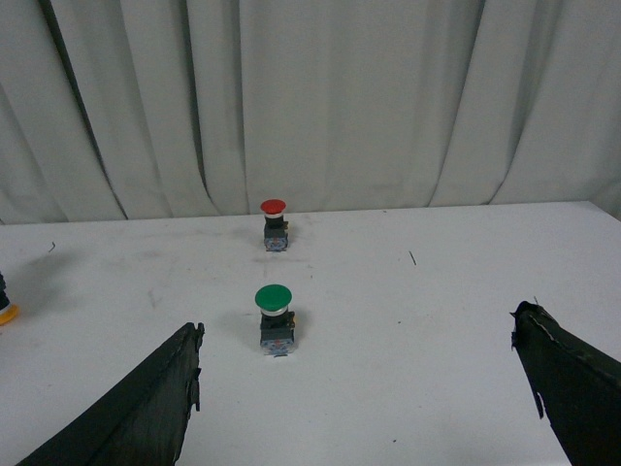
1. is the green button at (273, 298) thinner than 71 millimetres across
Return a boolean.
true
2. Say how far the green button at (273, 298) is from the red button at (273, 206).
about 230 millimetres
